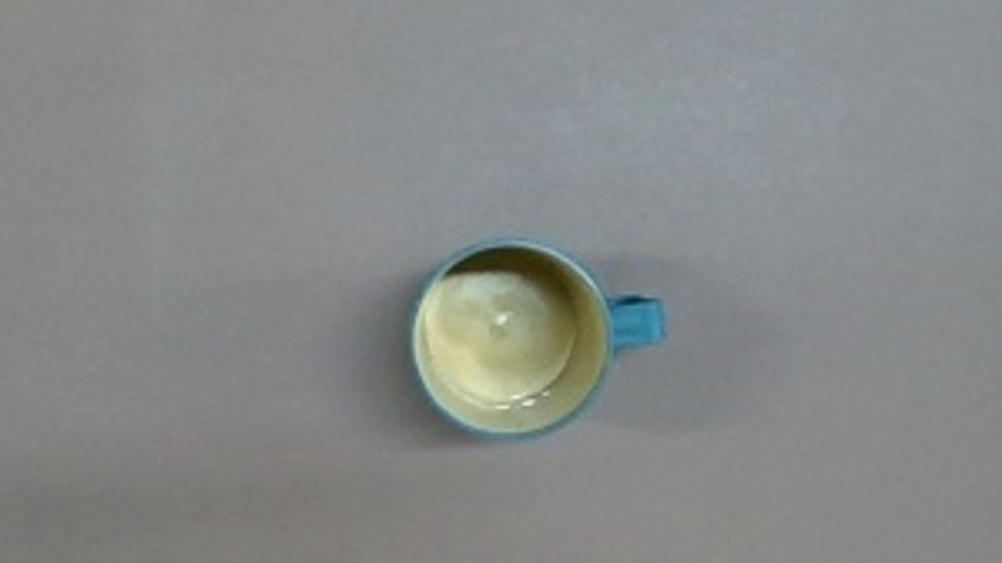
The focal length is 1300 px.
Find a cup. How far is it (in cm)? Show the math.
Position in the image: (517, 336)
Edge pixels: (424, 292), (601, 387)
Size in pixels = √((601 - 424)² + (387 - 292)²) = 201 px
Physical size ≈ 9.5 cm
Distance from the camera = focal length · physical size / size in pixels = 1300 · 9.5 / 201 = 61.4 cm
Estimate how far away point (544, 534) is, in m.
0.625
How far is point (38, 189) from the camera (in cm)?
60.7
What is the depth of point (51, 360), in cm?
61.3
